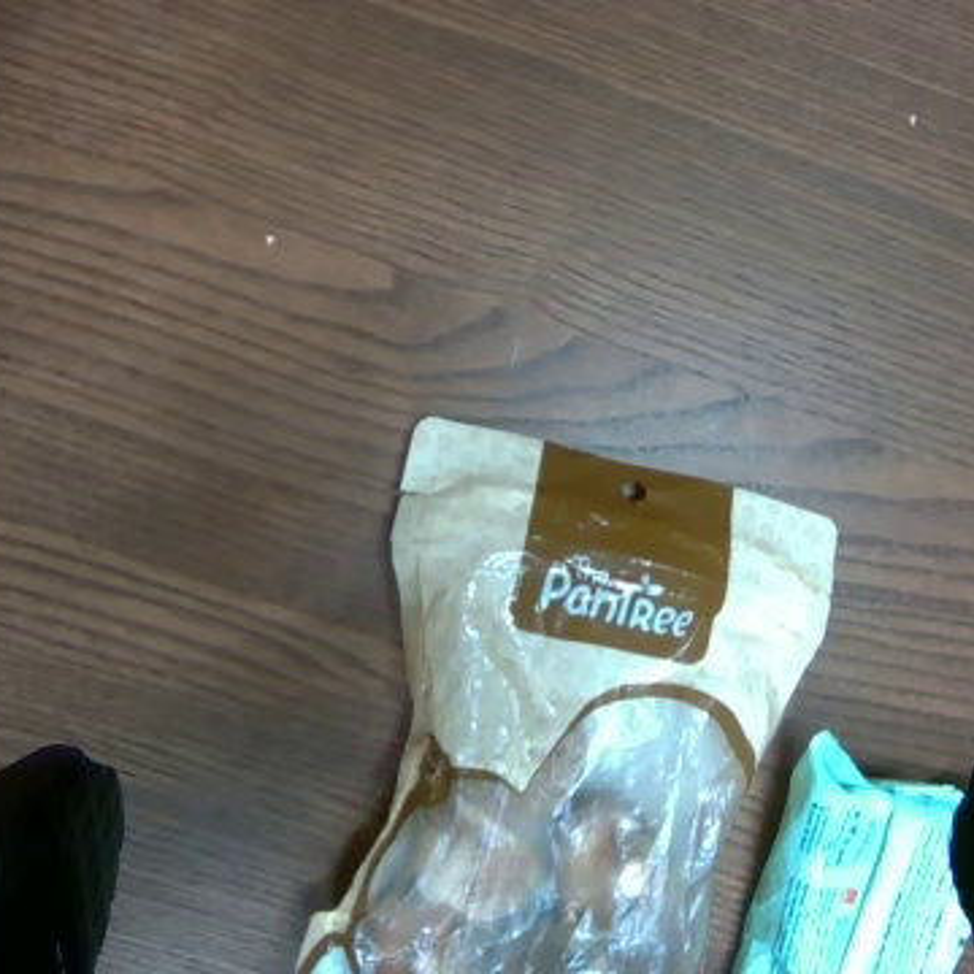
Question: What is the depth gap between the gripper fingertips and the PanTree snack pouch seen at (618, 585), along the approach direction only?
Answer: 17.1 centimetres

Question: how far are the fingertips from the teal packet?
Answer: 24.7 centimetres

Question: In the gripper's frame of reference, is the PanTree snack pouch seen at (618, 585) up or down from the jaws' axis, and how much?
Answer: down: 8.1 centimetres

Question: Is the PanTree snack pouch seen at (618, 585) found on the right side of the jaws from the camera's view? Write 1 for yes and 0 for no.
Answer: 1

